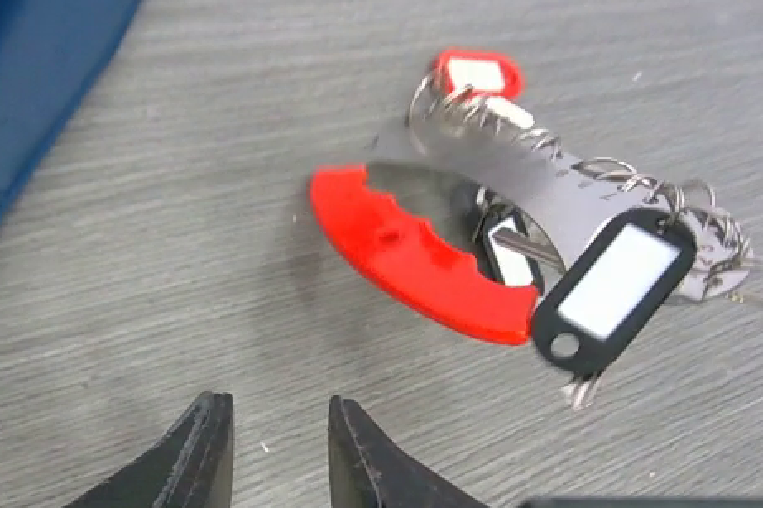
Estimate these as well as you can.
If the photo were rotated 90 degrees clockwise, would the black tag at pixel (603, 301) appear above or below the red handle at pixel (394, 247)? -> Below
Suppose the image is mirrored across its vertical midline. Is the black tag at pixel (603, 301) then right or left of centre? -> Left
